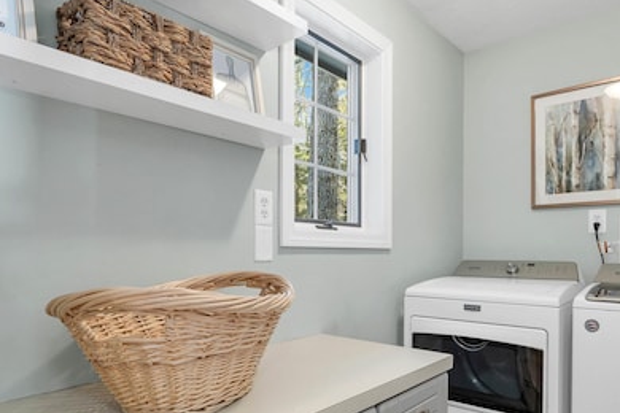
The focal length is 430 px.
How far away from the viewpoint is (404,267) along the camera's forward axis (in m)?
2.17

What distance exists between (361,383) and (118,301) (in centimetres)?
59

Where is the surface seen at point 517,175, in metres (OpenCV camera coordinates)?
(1.24, -0.18, 2.48)

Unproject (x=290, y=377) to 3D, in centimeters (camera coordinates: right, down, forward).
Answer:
(-5, 44, 108)

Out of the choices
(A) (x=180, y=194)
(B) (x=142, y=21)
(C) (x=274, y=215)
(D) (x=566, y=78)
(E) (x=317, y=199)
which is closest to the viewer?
(B) (x=142, y=21)

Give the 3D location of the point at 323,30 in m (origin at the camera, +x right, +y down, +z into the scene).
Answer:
(0.07, -0.75, 1.97)

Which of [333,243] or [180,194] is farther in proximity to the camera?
[333,243]

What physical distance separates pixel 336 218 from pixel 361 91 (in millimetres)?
654

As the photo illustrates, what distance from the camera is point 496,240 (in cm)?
252

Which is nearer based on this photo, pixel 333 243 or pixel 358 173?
pixel 333 243

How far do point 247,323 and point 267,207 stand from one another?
0.72 meters

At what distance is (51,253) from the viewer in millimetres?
1072

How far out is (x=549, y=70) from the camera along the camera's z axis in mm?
2418

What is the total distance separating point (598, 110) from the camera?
2.21 meters

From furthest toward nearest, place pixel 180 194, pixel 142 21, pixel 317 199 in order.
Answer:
pixel 317 199
pixel 180 194
pixel 142 21

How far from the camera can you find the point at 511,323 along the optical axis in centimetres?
166

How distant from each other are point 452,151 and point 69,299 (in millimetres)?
2290

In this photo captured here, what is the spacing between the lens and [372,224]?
207 cm

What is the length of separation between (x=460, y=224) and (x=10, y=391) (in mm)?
2330

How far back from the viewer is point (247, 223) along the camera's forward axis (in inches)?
58.3

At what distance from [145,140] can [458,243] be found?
198 centimetres

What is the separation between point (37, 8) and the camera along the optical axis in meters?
1.11

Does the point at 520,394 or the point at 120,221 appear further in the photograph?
the point at 520,394
